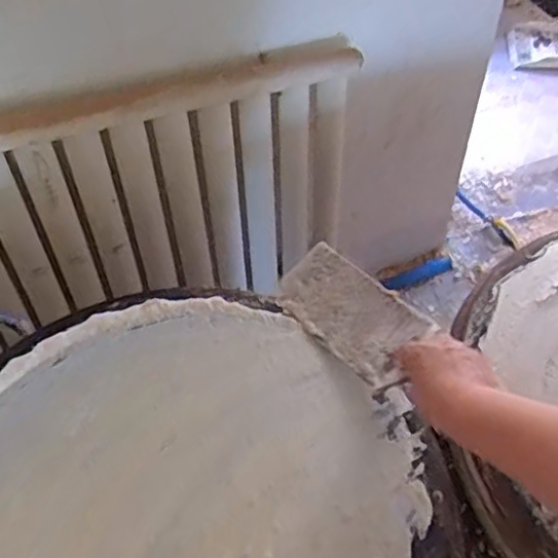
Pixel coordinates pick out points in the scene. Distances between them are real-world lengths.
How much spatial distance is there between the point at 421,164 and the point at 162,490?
1060 mm

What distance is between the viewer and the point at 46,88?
3.461 feet

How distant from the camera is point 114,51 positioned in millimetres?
1054

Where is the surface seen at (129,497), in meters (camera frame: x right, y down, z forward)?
(-0.149, 0.220, 0.682)

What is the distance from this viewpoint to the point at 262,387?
0.755 meters

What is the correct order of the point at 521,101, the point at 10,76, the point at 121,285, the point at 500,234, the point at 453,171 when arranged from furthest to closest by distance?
1. the point at 521,101
2. the point at 500,234
3. the point at 453,171
4. the point at 121,285
5. the point at 10,76

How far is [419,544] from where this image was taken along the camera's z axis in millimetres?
650

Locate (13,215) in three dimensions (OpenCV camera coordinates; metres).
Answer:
(-0.444, -0.108, 1.119)

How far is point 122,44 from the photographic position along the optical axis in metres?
1.049

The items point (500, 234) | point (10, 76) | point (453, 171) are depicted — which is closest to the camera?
point (10, 76)

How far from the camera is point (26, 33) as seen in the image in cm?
100.6

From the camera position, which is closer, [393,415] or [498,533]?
[498,533]

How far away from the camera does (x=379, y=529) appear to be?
65.3 centimetres

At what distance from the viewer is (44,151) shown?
1.047m

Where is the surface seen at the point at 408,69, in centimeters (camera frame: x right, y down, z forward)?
(27.0, -43.7, 132.7)

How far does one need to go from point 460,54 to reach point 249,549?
103.6 centimetres

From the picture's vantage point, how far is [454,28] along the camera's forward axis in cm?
124.2

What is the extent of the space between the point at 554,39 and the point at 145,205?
160.5 centimetres

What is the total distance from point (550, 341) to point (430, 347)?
0.201m

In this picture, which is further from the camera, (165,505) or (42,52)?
(42,52)

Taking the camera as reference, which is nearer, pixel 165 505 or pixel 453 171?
pixel 165 505

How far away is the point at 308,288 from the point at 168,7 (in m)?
0.525

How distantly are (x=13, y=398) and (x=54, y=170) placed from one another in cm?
44.3
